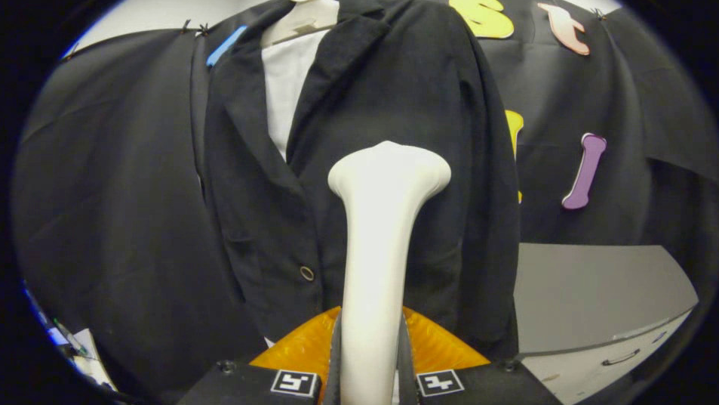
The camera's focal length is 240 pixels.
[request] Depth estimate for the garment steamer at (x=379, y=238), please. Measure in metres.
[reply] Around 0.132 m
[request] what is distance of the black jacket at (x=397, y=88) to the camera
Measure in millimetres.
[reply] Around 217 mm
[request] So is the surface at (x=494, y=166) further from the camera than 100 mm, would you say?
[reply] Yep
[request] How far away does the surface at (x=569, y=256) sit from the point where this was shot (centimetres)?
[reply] Around 30.7 cm
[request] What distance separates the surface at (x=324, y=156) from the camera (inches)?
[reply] Around 9.8 in
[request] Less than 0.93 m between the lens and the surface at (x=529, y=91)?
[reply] Yep
